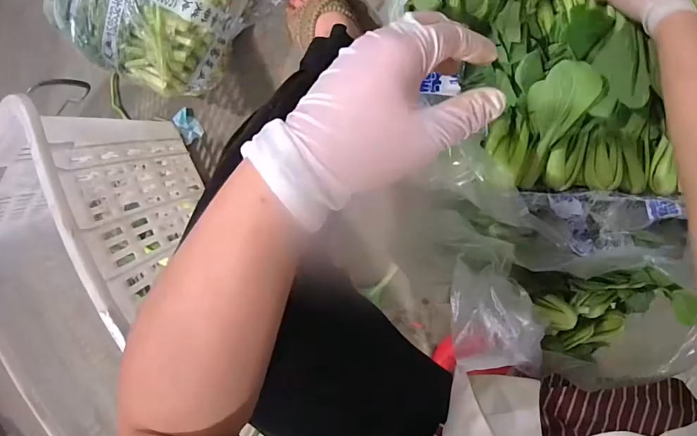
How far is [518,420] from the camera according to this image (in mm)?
293

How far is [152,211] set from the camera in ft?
1.92

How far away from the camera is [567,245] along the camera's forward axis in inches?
17.60

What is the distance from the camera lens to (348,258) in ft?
2.35

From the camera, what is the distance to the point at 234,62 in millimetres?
703

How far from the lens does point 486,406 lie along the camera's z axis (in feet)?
1.04

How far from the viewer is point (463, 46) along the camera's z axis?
235mm

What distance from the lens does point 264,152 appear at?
0.706ft

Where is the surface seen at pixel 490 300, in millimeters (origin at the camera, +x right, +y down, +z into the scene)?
(87, 53, 257)

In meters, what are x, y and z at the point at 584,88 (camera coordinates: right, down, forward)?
(0.261, -0.148, 0.420)

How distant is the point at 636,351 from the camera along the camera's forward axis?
51.3cm
